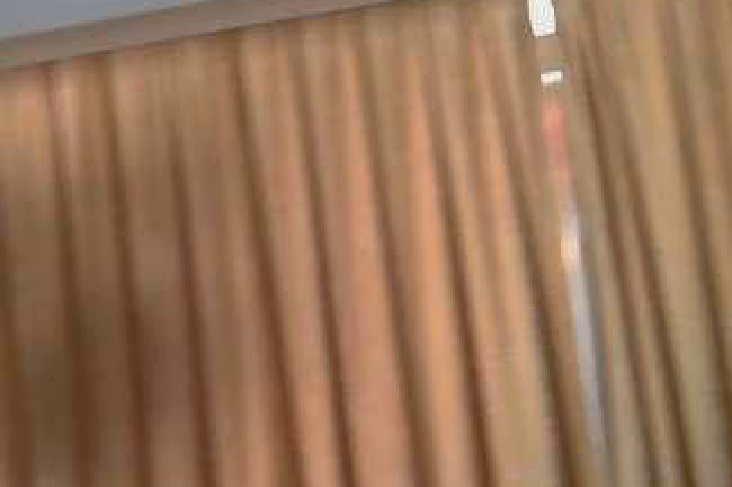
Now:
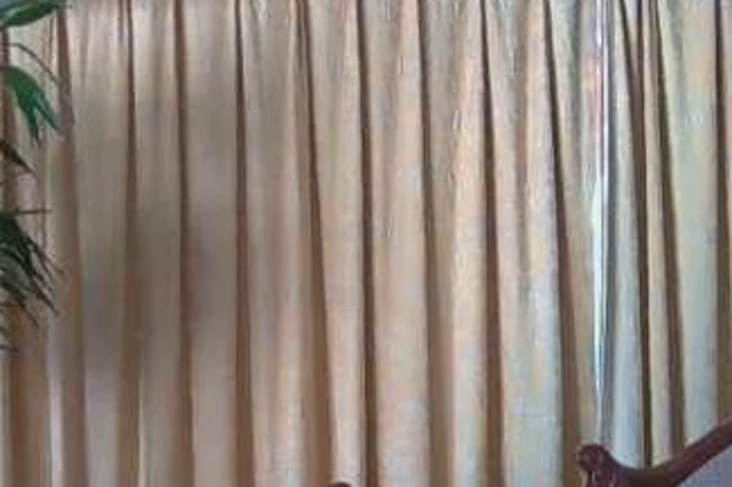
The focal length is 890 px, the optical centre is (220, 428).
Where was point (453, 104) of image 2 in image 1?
[406, 156]
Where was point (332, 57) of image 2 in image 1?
[272, 118]
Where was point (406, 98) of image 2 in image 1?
[355, 153]
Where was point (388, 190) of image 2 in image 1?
[346, 251]
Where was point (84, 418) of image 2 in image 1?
out of view
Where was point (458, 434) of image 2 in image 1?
out of view
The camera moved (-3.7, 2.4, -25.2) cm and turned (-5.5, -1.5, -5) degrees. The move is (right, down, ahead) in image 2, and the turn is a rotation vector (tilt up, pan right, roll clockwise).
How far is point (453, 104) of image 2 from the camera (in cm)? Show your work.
In image 1: (406, 156)
Lens distortion: small
Without the rotation = (406, 156) rotated by (5.5, 1.5, 5) degrees = (465, 77)
Shift in y = 77 − 104 = -27 px
Pixels from centre = 77 − 428 = -351 px
Depth = (focal length × move down − pixels from centre × move ahead) / shift = (890 × 2.4 − (-351) × (-25.2)) / (-27) = (2136 − 8845.2) / (-27) = -6709.2 / (-27) = 248.5 cm
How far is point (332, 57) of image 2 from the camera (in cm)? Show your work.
In image 1: (272, 118)
Lens distortion: small
Without the rotation = (272, 118) rotated by (5.5, 1.5, 5) degrees = (330, 25)
Shift in y = 25 − 57 = -32 px
Pixels from centre = 25 − 428 = -403 px
Depth = (focal length × move down − pixels from centre × move ahead) / shift = (890 × 2.4 − (-403) × (-25.2)) / (-32) = (2136 − 10155.6) / (-32) = -8019.6 / (-32) = 250.6 cm
